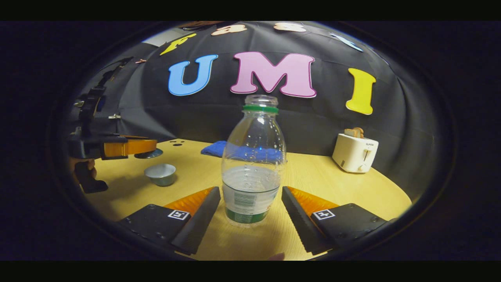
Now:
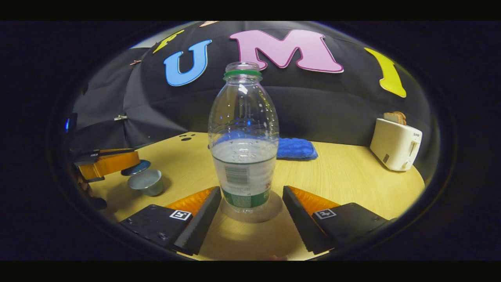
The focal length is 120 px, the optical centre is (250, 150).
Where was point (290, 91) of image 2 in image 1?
hidden
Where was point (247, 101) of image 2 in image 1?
moved
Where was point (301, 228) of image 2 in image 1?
on the gripper
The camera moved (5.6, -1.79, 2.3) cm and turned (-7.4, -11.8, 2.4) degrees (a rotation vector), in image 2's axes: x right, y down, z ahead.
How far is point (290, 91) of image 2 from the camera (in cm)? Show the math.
In image 1: hidden, so can't triangulate
Depth by eye ≈ 39.1 cm
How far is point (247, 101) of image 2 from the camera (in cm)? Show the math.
In image 1: it moved, so can't triangulate
Depth by eye ≈ 8.9 cm
